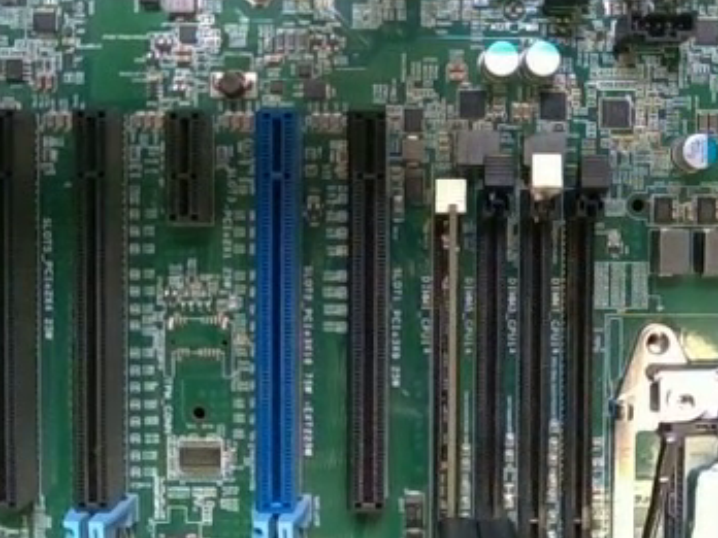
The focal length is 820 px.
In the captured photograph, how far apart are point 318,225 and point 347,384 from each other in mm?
38

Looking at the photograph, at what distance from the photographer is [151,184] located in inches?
7.62

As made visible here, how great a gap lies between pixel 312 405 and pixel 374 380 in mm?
17

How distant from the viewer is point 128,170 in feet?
0.634

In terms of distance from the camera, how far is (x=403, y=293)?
0.191 meters

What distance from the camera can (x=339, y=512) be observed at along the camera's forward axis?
195mm

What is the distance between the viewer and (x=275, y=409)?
187 mm

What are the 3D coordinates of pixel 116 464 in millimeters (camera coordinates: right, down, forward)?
(-56, 45, 193)

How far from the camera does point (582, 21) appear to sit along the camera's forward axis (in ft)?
0.608

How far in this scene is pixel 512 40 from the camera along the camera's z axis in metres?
0.187

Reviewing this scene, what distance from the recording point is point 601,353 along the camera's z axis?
0.189 meters

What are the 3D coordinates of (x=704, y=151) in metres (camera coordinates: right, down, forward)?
(0.078, -0.027, 0.177)

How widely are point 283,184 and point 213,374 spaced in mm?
49

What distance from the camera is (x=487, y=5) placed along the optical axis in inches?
7.35

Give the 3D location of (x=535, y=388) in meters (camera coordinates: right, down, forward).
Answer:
(0.041, 0.028, 0.188)

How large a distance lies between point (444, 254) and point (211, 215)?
55 mm

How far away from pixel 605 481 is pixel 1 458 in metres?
0.139
